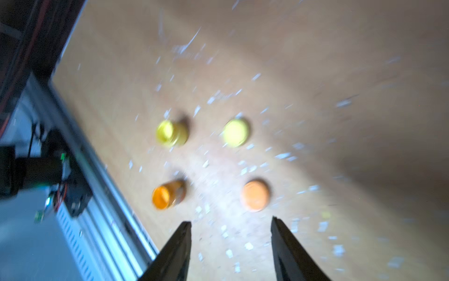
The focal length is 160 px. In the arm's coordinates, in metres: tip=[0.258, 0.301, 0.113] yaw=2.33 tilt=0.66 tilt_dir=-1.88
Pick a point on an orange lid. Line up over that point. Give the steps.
Orange lid: pixel (255, 195)
Where the gripper would land: (257, 193)
Gap right in the image ≈ -0.003 m
Gap up in the image ≈ -0.004 m
Image right, in the arm's axes = (cos(yaw), sin(yaw)) = (cos(2.33), sin(2.33)) = (-0.688, 0.725)
Image up, in the arm's axes = (-sin(yaw), cos(yaw)) = (-0.725, -0.688)
Move = gap right · image right + gap up · image up = -0.003 · (-0.688, 0.725) + (-0.004) · (-0.725, -0.688) = (0.005, 0.001) m
New position = tip + move = (0.258, 0.301) + (0.005, 0.001) = (0.263, 0.302) m
Distance to move = √(0.005² + 0.001²) = 0.005 m
Lined up to begin with (within 0.02 m)? 0.005 < 0.02, so yes
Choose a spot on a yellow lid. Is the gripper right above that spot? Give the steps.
Yellow lid: pixel (235, 132)
Where the gripper would land: (257, 193)
Gap right in the image ≈ -0.027 m
Gap up in the image ≈ 0.069 m
Image right, in the arm's axes = (cos(yaw), sin(yaw)) = (cos(2.33), sin(2.33)) = (-0.688, 0.725)
Image up, in the arm's axes = (-sin(yaw), cos(yaw)) = (-0.725, -0.688)
Move = gap right · image right + gap up · image up = -0.027 · (-0.688, 0.725) + 0.069 · (-0.725, -0.688) = (-0.031, -0.067) m
New position = tip + move = (0.258, 0.301) + (-0.031, -0.067) = (0.227, 0.234) m
Distance to move = √((-0.031)² + (-0.067)²) = 0.074 m
Lined up (within 0.02 m)? 0.074 ≥ 0.02, so no
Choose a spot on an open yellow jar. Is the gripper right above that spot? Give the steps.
Open yellow jar: pixel (171, 133)
Where the gripper would land: (257, 193)
Gap right in the image ≈ -0.114 m
Gap up in the image ≈ 0.070 m
Image right, in the arm's axes = (cos(yaw), sin(yaw)) = (cos(2.33), sin(2.33)) = (-0.688, 0.725)
Image up, in the arm's axes = (-sin(yaw), cos(yaw)) = (-0.725, -0.688)
Move = gap right · image right + gap up · image up = -0.114 · (-0.688, 0.725) + 0.070 · (-0.725, -0.688) = (0.028, -0.131) m
New position = tip + move = (0.258, 0.301) + (0.028, -0.131) = (0.286, 0.170) m
Distance to move = √(0.028² + (-0.131)²) = 0.134 m
Lined up (within 0.02 m)? 0.134 ≥ 0.02, so no
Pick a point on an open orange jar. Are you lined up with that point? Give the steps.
Open orange jar: pixel (167, 194)
Where the gripper would land: (257, 193)
Gap right in the image ≈ -0.116 m
Gap up in the image ≈ -0.007 m
Image right, in the arm's axes = (cos(yaw), sin(yaw)) = (cos(2.33), sin(2.33)) = (-0.688, 0.725)
Image up, in the arm's axes = (-sin(yaw), cos(yaw)) = (-0.725, -0.688)
Move = gap right · image right + gap up · image up = -0.116 · (-0.688, 0.725) + (-0.007) · (-0.725, -0.688) = (0.085, -0.079) m
New position = tip + move = (0.258, 0.301) + (0.085, -0.079) = (0.343, 0.222) m
Distance to move = √(0.085² + (-0.079)²) = 0.116 m
Lined up (within 0.02 m)? 0.116 ≥ 0.02, so no
